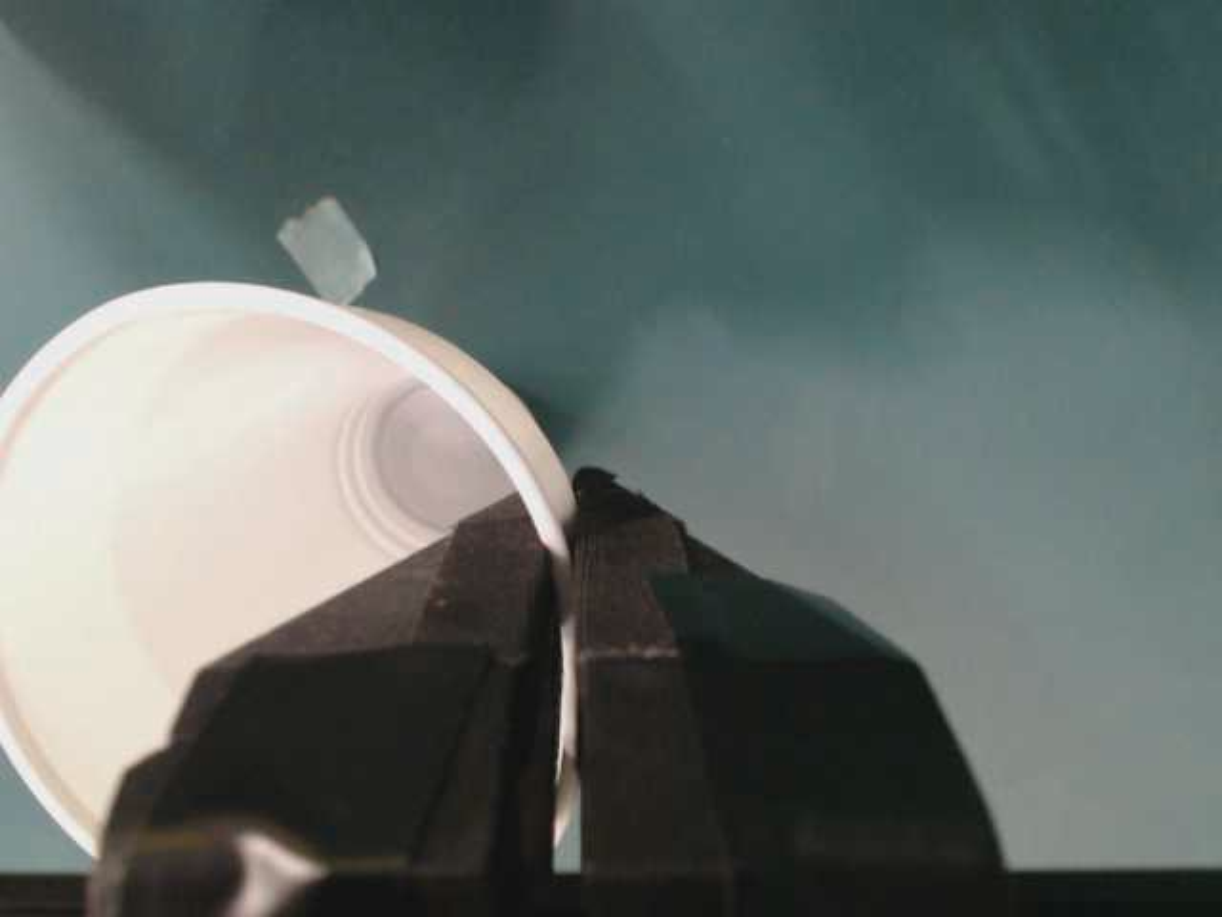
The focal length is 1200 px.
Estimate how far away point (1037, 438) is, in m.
0.189
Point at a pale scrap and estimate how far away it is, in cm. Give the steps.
Location: (329, 249)
Opposite edges: (301, 213), (361, 293)
Span in the image = sqrt((361 - 301)^2 + (293 - 213)^2) = 100 px
True span: about 1.6 cm
Depth = focal length * true span / span in the image = 1200 * 1.6 / 100 = 19.2 cm
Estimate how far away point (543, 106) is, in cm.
18.4
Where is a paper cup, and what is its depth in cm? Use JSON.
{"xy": [231, 514], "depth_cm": 15.7}
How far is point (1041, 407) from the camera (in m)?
0.188
